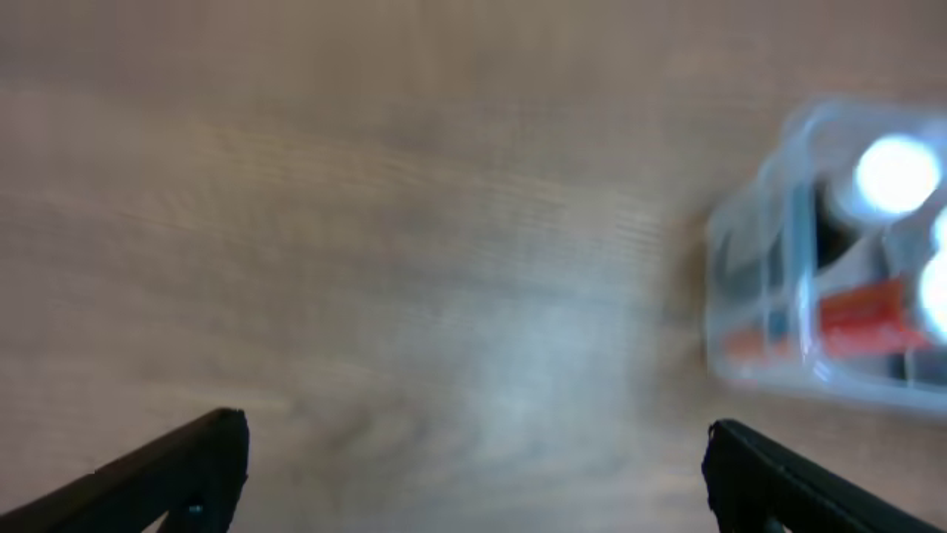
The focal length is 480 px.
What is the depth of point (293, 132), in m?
0.31
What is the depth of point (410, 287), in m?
0.28
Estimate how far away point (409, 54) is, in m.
0.33
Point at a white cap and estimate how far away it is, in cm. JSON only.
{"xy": [892, 182], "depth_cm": 18.8}
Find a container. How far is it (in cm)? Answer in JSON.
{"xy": [777, 326], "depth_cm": 20.5}
